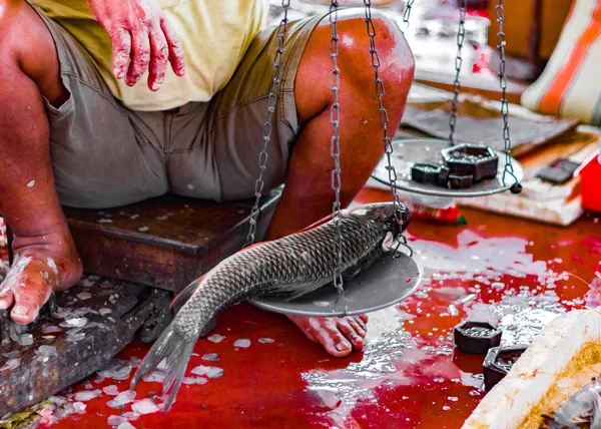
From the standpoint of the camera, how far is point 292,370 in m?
2.73

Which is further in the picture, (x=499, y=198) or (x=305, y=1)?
(x=305, y=1)

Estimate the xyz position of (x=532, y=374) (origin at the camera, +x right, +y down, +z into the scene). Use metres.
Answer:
(0.64, 0.44, 2.21)

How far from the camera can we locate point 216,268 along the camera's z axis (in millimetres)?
2209

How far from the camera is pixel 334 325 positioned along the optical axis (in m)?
2.88

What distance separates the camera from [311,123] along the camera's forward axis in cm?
281

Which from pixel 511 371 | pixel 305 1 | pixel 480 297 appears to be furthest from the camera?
pixel 305 1

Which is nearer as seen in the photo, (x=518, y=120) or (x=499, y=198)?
(x=499, y=198)

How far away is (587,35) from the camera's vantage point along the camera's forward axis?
5.40m

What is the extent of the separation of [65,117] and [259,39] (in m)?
0.78

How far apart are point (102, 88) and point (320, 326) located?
1.14 metres

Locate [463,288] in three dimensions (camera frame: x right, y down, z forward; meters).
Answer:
(0.68, 0.31, 3.31)

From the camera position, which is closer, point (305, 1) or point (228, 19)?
point (228, 19)

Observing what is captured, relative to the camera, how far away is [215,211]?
307cm

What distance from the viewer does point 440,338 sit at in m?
2.94

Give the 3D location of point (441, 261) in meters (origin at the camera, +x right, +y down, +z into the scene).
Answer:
(0.63, 0.21, 3.54)

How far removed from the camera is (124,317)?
9.05 ft

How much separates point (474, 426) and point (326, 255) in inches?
26.3

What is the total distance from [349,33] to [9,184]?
48.7 inches

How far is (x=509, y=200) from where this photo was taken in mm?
4055

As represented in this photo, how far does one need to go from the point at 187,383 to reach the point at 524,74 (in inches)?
166

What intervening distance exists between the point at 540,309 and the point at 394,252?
0.88 metres

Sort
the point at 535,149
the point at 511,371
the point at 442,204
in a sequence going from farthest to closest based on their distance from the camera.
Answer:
the point at 535,149
the point at 442,204
the point at 511,371
